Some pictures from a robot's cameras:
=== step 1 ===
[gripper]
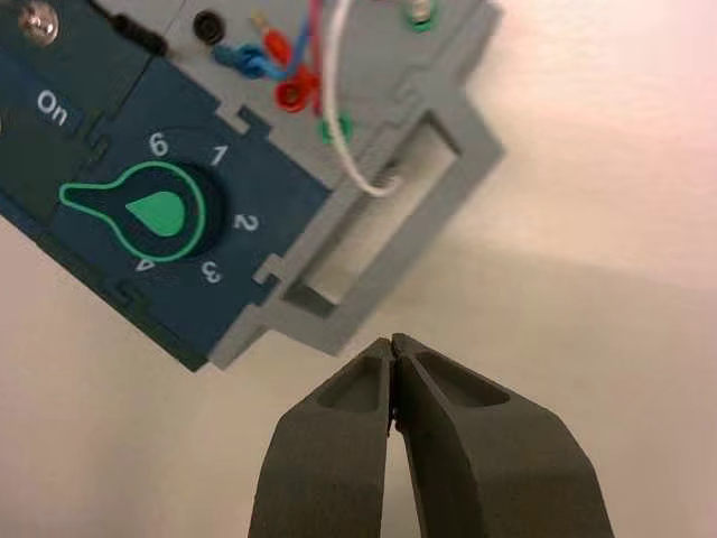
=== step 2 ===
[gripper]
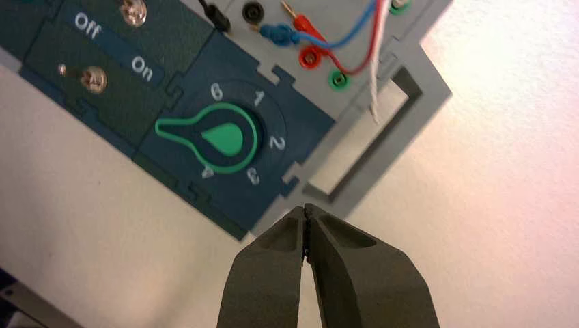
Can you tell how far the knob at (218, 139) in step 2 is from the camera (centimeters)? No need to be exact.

19

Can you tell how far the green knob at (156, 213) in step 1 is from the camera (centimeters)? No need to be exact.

20

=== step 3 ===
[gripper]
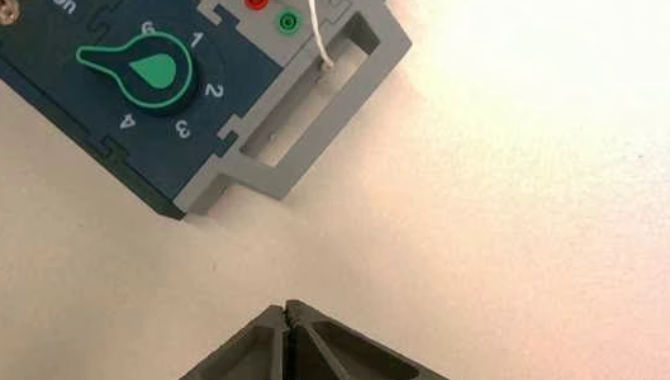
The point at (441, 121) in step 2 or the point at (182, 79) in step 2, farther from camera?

point at (441, 121) in step 2

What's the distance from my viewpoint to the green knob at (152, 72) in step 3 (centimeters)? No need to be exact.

29

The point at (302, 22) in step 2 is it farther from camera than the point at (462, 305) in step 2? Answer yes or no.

No

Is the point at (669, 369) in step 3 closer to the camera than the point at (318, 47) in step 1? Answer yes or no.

No

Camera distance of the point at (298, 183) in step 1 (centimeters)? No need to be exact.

21

